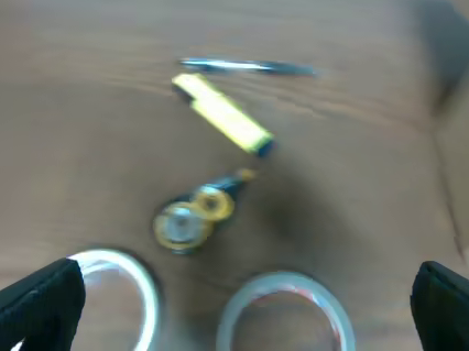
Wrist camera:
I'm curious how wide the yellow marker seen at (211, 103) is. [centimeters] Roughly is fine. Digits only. 3
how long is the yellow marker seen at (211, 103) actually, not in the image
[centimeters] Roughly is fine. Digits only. 12
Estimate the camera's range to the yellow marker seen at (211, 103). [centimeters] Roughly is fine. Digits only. 34
